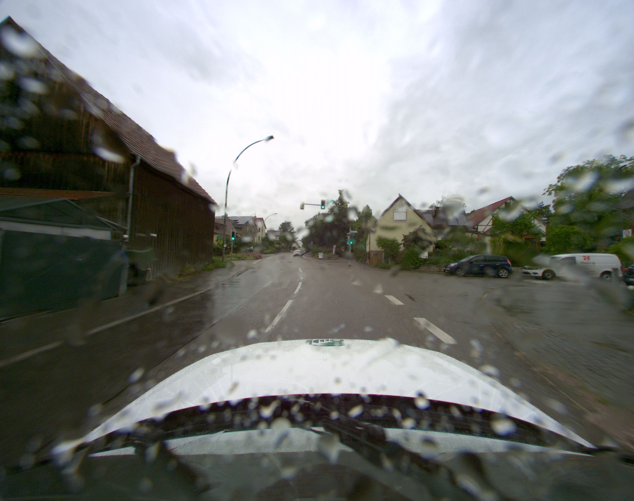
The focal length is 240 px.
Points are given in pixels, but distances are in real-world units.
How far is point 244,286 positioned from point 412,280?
893 cm

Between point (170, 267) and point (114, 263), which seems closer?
point (114, 263)

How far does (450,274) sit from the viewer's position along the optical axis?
18.1 m

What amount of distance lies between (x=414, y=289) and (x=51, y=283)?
11.0m

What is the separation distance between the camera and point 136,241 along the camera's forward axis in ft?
32.3

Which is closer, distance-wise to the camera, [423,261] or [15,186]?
[15,186]

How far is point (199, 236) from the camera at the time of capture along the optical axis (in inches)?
618

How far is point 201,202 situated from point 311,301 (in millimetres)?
12291

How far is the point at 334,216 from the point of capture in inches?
1704

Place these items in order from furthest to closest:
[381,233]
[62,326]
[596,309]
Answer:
[381,233], [596,309], [62,326]

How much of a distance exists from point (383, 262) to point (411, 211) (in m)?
6.45

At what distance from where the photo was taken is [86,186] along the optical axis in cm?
902

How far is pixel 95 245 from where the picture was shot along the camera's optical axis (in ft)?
20.3

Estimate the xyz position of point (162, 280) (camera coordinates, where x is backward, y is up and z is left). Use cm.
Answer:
(-1063, -139, 714)

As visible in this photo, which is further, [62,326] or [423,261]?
[423,261]

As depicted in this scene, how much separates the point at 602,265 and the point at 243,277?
2248 cm

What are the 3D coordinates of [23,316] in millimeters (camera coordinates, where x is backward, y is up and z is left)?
(-4961, -1395, 6239)

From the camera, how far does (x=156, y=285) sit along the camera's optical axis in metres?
9.33

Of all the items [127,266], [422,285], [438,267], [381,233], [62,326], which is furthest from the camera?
[381,233]

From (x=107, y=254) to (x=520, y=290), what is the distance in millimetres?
14003

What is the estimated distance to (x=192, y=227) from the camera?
1446cm

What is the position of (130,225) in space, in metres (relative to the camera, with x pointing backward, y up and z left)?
(-9.46, 0.94, 7.61)

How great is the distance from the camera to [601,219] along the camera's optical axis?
76.4ft
